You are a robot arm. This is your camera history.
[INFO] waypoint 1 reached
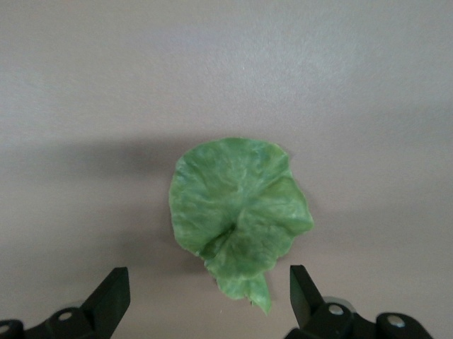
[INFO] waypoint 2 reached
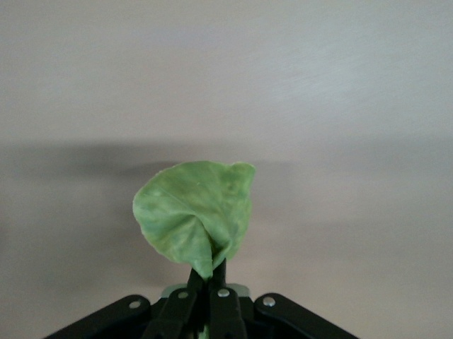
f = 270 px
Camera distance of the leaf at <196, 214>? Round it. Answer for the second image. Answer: roughly 14 centimeters
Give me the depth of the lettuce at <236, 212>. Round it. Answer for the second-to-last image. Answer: roughly 21 centimeters
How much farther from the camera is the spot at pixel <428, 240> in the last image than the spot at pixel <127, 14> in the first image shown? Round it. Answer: 6 centimeters
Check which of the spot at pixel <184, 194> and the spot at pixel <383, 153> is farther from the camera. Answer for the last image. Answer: the spot at pixel <383, 153>
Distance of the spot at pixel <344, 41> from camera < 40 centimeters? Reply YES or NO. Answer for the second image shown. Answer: YES
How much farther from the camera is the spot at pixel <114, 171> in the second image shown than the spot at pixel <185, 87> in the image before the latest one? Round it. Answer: 3 centimeters
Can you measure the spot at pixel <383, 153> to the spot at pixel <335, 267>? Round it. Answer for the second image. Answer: roughly 11 centimeters
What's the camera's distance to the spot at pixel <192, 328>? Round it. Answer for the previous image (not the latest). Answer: roughly 24 centimeters
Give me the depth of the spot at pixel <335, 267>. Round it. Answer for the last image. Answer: roughly 26 centimeters
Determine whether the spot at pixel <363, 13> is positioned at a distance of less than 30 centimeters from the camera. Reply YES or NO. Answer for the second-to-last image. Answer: YES
